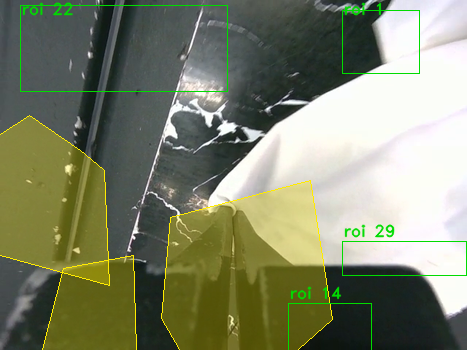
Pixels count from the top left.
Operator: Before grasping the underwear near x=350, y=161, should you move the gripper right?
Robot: yes
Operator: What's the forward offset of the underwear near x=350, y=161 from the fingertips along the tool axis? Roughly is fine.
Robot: around 2 cm
